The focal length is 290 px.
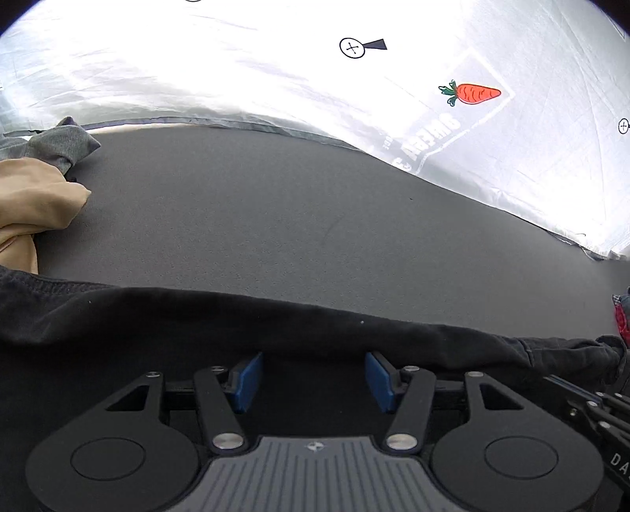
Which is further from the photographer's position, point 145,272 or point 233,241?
point 233,241

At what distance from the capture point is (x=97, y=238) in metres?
0.199

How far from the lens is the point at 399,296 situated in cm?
25.1

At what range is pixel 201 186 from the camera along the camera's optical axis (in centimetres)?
26.3

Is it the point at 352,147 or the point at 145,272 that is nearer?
the point at 145,272

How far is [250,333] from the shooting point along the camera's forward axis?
0.450 feet

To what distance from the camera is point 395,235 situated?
29.7cm

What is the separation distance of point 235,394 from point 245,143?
1.048ft

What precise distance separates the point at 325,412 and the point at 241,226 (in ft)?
0.566

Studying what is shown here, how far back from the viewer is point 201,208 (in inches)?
9.66

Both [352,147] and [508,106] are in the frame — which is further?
[352,147]

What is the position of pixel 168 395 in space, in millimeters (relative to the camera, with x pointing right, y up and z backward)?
(-50, -38, -87)

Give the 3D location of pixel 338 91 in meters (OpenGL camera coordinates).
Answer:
(0.027, 0.225, -0.288)

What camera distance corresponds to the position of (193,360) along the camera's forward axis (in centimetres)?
13.5

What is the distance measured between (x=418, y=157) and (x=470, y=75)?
0.145 m

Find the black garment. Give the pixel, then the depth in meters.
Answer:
(276,327), 0.137 meters

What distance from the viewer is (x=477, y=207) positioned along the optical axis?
40.1cm

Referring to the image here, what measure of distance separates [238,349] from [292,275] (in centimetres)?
10.6
